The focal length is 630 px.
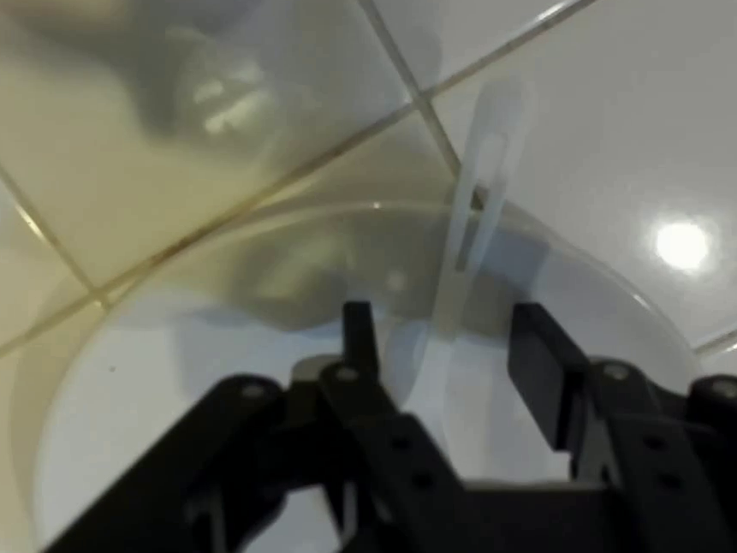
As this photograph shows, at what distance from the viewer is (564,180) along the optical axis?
18.2 cm

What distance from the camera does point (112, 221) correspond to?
0.181 metres

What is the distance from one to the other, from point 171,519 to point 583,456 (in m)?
0.079

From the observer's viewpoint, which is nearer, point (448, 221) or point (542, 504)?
point (542, 504)

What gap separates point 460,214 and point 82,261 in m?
0.112

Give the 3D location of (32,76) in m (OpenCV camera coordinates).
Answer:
(-0.092, -0.055, 0.167)

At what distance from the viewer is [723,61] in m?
0.173

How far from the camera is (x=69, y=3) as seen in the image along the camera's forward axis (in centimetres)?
16.1

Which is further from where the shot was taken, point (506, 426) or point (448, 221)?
point (506, 426)

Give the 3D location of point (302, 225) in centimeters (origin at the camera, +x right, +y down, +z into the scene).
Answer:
(-1.8, -1.4, 17.1)

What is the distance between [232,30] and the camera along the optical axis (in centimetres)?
16.5

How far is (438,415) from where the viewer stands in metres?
0.199

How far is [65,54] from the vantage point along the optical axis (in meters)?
0.165

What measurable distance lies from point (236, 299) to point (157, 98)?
60 millimetres

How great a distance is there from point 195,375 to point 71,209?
6.1 cm

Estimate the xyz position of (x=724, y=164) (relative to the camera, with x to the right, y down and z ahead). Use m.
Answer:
(0.100, -0.031, 0.182)

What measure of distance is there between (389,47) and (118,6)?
72 mm

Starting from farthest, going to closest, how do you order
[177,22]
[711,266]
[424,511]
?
[711,266]
[177,22]
[424,511]

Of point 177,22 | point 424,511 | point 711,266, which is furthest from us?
point 711,266

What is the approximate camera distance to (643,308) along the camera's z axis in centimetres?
18.5

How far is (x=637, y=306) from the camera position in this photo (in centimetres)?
18.5

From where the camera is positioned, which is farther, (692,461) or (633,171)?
(633,171)

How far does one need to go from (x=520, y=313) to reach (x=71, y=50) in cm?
13.9
